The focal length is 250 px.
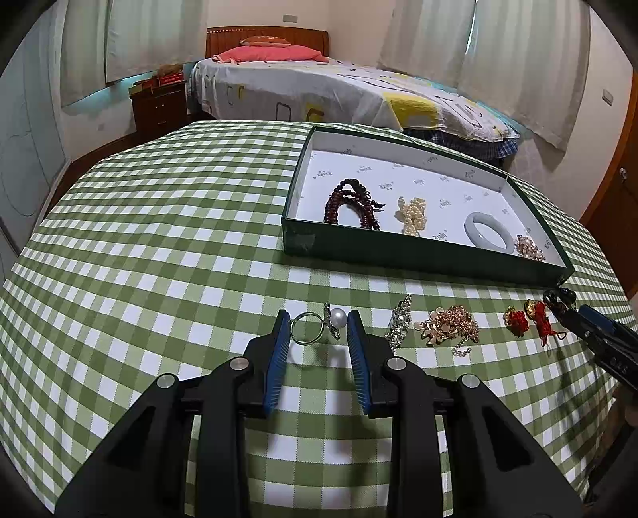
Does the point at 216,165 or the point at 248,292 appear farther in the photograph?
the point at 216,165

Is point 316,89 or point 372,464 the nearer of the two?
point 372,464

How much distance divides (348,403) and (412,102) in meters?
0.636

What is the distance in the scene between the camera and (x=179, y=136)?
0.344m

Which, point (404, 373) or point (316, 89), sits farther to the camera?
point (316, 89)

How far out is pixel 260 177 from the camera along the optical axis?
263 mm

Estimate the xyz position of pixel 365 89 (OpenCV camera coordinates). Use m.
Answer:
(0.109, -0.395, 0.476)

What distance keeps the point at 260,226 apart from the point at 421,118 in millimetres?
569

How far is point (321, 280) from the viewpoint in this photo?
0.174m

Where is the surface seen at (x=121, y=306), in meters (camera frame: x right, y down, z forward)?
(-0.147, 0.036, 0.135)

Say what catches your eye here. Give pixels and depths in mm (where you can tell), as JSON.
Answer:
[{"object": "rhinestone clip", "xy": [399, 323], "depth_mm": 152}, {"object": "bed", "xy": [319, 88], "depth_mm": 572}, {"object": "gold chain", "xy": [451, 329]}, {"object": "dark nightstand", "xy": [160, 106], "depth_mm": 1326}, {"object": "pearl ring", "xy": [317, 325]}, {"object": "green-and-white checked cloth", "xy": [160, 239], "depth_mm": 183}]

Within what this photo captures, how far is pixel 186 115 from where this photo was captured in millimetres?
1527

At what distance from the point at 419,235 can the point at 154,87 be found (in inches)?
81.52

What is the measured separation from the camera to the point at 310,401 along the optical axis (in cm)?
11.7

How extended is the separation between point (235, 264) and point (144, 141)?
2.061m

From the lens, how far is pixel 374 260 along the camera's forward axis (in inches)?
7.20

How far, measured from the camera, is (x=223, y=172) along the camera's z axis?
26.4 cm

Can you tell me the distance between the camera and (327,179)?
0.872 feet
